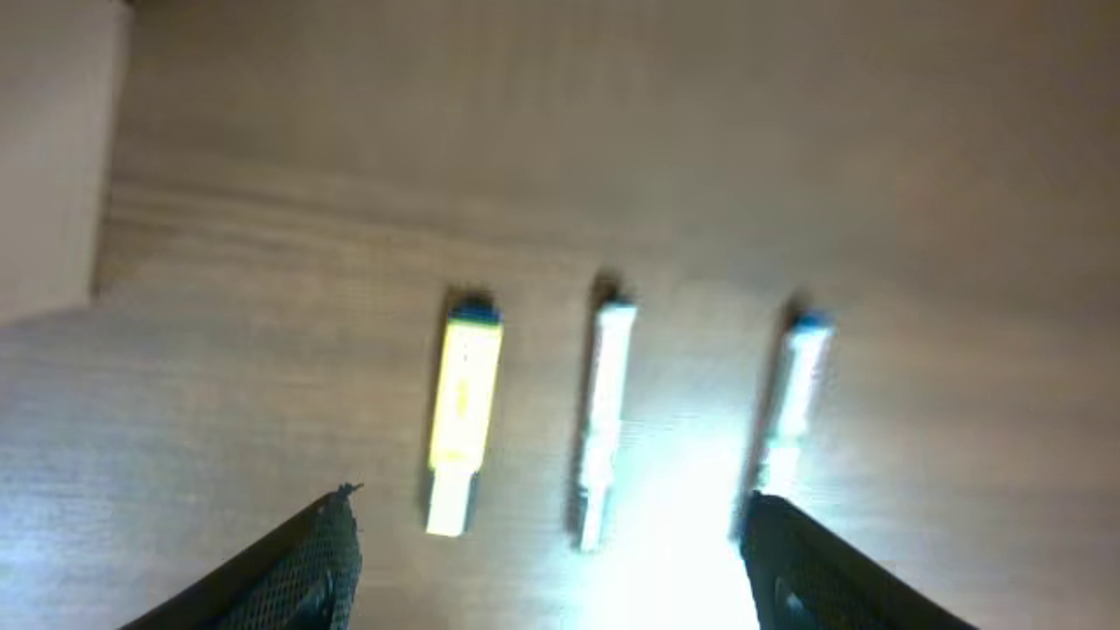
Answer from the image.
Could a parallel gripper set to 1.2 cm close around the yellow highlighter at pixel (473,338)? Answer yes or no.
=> No.
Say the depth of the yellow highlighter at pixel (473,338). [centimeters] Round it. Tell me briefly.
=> The yellow highlighter at pixel (473,338) is at a depth of 27 cm.
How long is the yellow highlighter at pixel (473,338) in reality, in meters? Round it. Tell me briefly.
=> End to end, the yellow highlighter at pixel (473,338) spans about 0.12 m.
